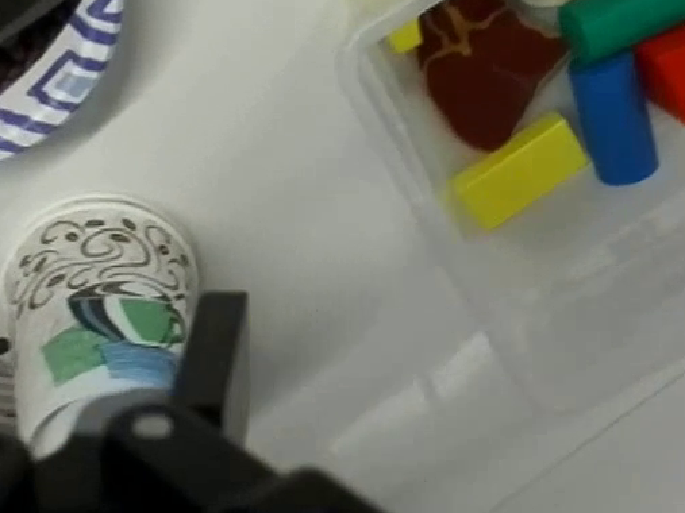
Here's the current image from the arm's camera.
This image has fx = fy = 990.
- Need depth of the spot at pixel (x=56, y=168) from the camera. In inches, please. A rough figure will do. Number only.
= 17
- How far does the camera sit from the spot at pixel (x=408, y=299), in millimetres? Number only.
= 509
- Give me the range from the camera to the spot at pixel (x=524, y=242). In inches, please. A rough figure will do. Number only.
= 20
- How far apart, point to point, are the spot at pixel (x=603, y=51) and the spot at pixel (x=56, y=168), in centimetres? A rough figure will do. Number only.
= 24
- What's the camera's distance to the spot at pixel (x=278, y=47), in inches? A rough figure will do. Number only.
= 17
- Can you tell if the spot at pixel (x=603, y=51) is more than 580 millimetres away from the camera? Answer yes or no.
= No
